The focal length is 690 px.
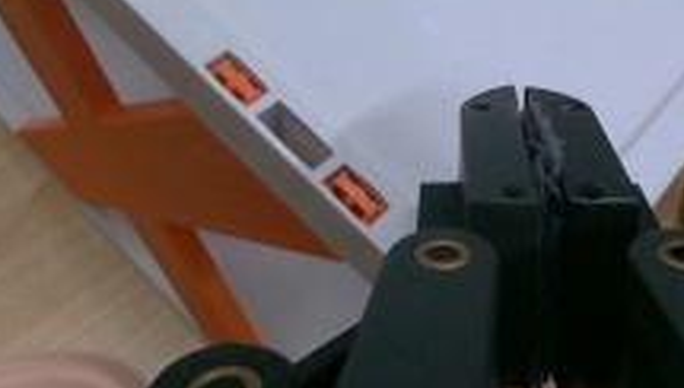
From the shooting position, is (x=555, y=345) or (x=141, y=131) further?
(x=141, y=131)

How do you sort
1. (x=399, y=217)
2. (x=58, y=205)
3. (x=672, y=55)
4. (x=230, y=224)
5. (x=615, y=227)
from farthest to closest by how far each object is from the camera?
(x=58, y=205) → (x=230, y=224) → (x=672, y=55) → (x=399, y=217) → (x=615, y=227)

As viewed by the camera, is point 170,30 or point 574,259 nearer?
point 574,259

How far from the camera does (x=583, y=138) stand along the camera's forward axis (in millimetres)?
85

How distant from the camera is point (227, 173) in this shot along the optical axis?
0.135 meters

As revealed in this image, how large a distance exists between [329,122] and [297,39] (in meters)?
0.017

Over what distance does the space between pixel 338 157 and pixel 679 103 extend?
0.067 m

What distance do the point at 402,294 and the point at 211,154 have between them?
0.077 m

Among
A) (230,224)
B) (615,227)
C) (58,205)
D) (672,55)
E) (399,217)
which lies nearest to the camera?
(615,227)

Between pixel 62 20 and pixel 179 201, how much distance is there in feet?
0.156

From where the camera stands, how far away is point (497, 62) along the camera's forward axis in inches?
4.84

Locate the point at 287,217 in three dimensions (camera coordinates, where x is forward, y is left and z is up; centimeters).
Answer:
(12.8, 0.9, -0.4)

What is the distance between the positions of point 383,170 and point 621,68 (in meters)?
0.054

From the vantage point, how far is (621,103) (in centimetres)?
12.2

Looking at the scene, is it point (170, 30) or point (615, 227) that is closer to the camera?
point (615, 227)

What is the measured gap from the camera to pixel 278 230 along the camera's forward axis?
0.135m

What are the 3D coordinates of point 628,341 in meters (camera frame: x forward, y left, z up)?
(0.075, -0.032, -0.017)

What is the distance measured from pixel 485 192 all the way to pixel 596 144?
1.8 centimetres

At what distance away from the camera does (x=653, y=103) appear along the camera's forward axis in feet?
0.404

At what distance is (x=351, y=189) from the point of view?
0.104 metres

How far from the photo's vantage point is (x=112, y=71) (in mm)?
166

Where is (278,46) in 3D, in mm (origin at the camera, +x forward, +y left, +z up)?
(117, 10, 25)

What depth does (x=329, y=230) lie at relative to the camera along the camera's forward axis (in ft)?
0.354
